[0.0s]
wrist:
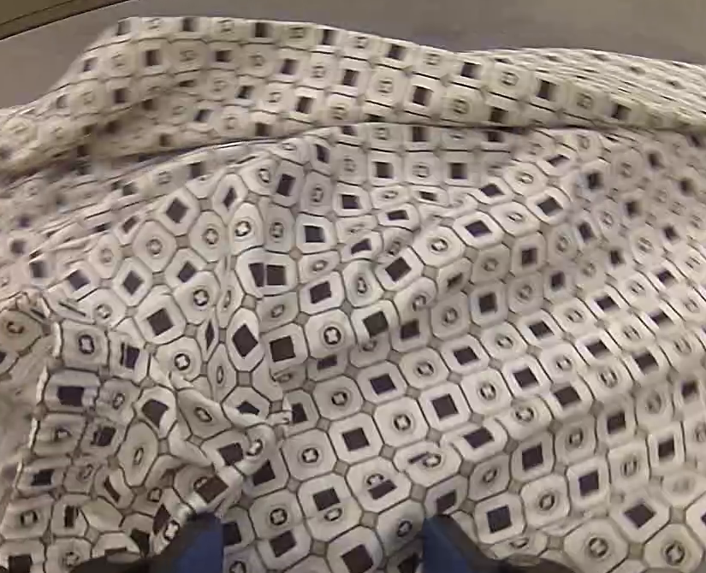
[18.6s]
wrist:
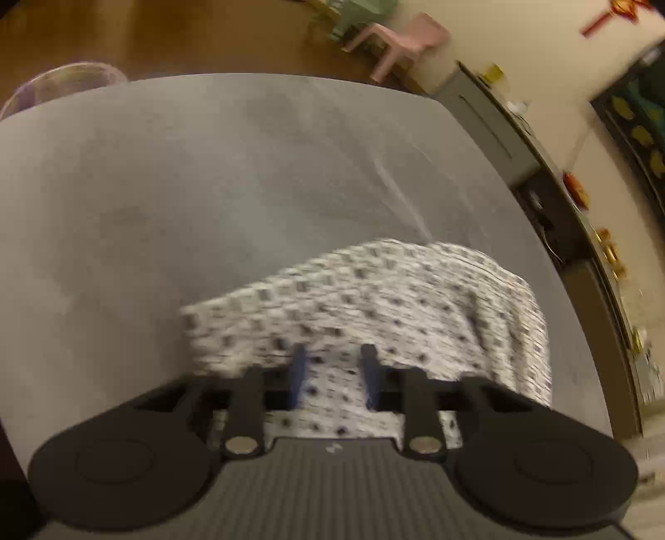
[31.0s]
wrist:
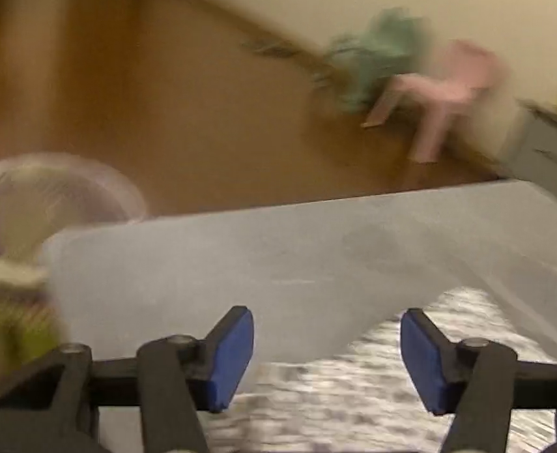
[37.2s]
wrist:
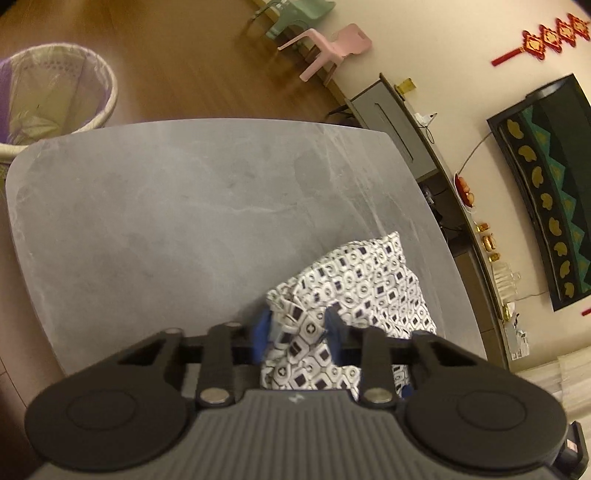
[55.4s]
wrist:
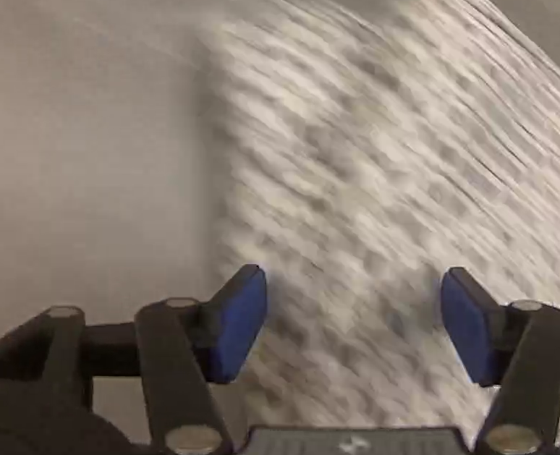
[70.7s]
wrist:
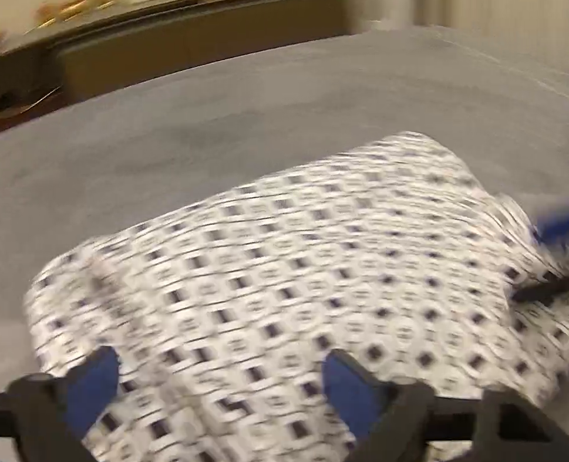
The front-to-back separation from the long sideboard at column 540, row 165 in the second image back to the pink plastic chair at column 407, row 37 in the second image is 30 cm.
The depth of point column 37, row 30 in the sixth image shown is 130 cm.
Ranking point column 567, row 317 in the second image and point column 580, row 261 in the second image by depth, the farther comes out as point column 580, row 261 in the second image.
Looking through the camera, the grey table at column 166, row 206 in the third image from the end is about 15 cm away.
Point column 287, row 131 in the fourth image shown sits 28 cm from the camera.
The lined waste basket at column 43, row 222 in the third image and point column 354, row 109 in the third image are 173 cm apart.
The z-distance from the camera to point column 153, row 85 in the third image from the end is 86 cm.
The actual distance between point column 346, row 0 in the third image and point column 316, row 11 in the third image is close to 24 cm.
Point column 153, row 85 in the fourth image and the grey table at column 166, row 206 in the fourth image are 108 cm apart.
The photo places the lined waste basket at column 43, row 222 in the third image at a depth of 83 cm.
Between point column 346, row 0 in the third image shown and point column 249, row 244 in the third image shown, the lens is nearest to point column 249, row 244 in the third image shown.
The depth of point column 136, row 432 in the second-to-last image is 16 cm.
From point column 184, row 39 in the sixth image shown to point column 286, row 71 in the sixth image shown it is 102 cm.
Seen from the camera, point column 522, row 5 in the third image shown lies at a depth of 173 cm.
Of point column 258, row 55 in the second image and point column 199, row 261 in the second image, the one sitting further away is point column 258, row 55 in the second image.
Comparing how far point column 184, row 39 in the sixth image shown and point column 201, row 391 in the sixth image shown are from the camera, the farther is point column 184, row 39 in the sixth image shown.
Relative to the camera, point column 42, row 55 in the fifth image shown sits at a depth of 22 cm.
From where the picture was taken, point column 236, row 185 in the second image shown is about 17 cm away.
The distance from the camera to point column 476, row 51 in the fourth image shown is 111 cm.
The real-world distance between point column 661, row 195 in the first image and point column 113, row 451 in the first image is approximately 17 cm.
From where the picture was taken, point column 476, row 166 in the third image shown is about 206 cm away.
